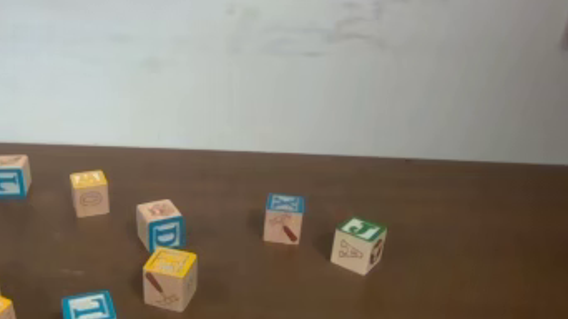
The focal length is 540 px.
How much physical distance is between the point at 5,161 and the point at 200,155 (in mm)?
217

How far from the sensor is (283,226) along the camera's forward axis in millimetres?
465

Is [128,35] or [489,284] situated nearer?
[489,284]

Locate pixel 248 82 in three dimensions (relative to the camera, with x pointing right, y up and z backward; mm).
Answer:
(-42, 85, -613)

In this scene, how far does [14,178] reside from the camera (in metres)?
0.482

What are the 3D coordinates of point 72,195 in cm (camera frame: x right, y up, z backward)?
(-19.3, -3.2, -46.9)

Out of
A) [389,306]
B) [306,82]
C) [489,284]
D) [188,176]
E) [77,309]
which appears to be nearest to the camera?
[77,309]

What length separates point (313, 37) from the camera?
59.9cm

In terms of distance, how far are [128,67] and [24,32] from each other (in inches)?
4.69

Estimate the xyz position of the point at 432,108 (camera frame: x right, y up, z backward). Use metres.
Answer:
(0.162, 0.055, -0.650)

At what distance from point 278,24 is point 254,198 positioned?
0.188 m

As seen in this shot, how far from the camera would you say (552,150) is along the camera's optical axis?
2.263 ft

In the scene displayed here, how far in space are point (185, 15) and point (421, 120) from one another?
29.0cm

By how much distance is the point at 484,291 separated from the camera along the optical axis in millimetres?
433

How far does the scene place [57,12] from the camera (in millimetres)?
556

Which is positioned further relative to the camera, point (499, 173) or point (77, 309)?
point (499, 173)

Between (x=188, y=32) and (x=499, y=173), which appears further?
(x=499, y=173)

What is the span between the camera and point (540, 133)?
67.8cm

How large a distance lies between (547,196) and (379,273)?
0.261 meters

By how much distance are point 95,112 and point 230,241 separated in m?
0.259

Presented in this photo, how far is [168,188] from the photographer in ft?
1.767

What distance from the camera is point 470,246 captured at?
1.626 feet

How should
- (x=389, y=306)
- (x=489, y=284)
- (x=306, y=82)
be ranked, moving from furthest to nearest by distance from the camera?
(x=306, y=82) > (x=489, y=284) > (x=389, y=306)
